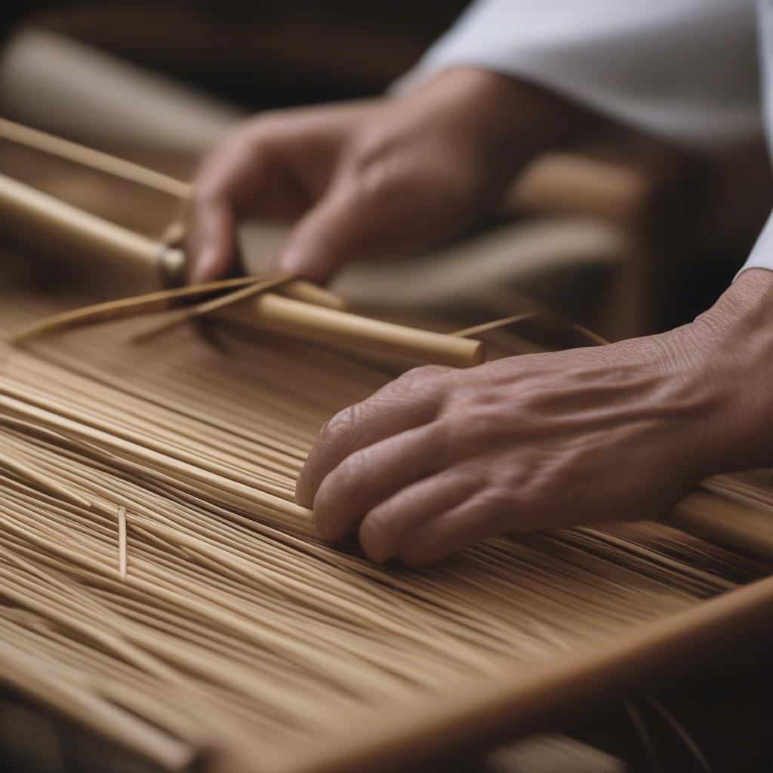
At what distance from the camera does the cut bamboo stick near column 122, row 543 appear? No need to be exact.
approx. 446 mm
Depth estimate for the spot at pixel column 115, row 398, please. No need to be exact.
approx. 538 mm
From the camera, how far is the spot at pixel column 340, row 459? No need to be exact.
approx. 453 mm
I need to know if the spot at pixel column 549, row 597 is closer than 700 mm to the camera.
yes
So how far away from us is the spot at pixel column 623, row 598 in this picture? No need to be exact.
approx. 443 mm
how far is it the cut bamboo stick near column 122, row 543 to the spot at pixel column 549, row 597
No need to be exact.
approx. 138 mm
